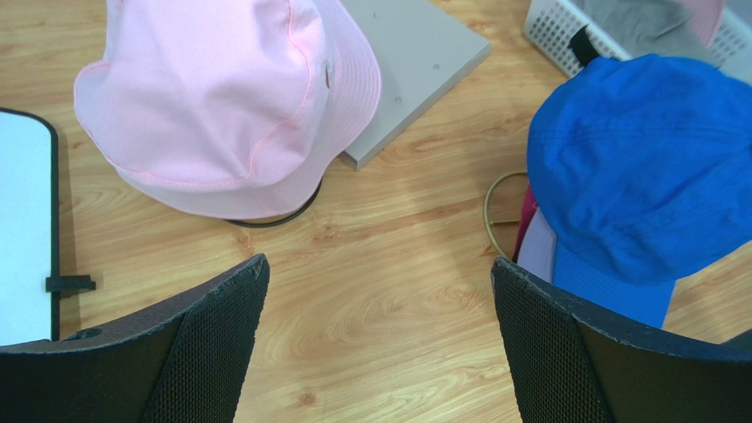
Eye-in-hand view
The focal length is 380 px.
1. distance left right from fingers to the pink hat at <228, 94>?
Left 8.9 centimeters.
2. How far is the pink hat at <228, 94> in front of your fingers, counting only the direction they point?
Around 11.3 centimeters.
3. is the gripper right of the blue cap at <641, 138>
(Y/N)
N.
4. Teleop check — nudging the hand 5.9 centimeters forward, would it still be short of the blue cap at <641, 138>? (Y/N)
Y.
